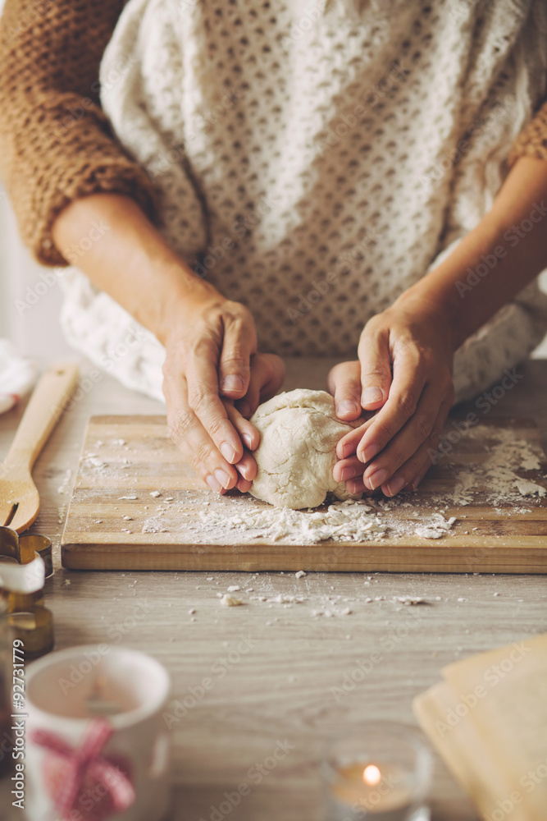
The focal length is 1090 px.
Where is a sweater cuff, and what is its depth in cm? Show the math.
Pixel: (86, 187)
Endpoints: (24, 238), (142, 169)
Size in the image = √((142 - 24)² + (238 - 169)²) = 137 px
True size ≈ 12.4 cm
Distance from the camera = focal length × true size / size in the image = 1090 × 12.4 / 137 = 98.7 cm
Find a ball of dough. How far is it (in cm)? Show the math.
Pixel: (298, 449)
Endpoints: (293, 509), (303, 390)
Size in the image = √((303 - 293)² + (509 - 390)²) = 119 px
True size ≈ 9.7 cm
Distance from the camera = focal length × true size / size in the image = 1090 × 9.7 / 119 = 88.8 cm
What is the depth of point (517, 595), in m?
0.787
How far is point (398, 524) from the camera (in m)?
0.842
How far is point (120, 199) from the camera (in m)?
0.991
